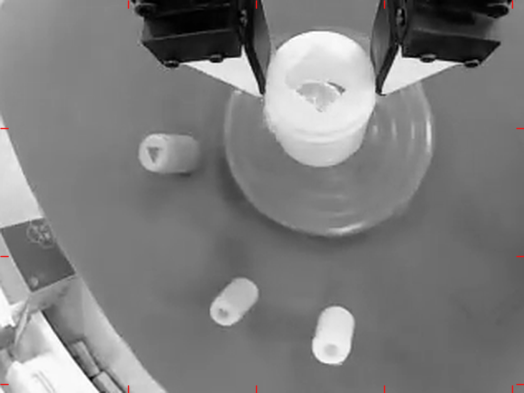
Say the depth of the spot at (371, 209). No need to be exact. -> 26 centimeters
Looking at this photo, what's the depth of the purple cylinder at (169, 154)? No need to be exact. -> 28 centimeters
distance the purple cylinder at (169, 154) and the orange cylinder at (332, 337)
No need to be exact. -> 20 centimeters
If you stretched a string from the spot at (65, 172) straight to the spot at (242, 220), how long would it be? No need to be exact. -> 23 centimeters
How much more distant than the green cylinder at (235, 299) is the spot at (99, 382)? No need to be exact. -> 106 centimeters
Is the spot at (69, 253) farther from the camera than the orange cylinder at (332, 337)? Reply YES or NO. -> YES
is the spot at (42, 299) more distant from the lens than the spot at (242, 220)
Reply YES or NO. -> YES
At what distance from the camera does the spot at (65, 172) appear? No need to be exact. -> 37 centimeters
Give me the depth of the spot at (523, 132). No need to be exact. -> 24 centimeters
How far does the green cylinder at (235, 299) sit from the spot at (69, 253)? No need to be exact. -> 23 centimeters
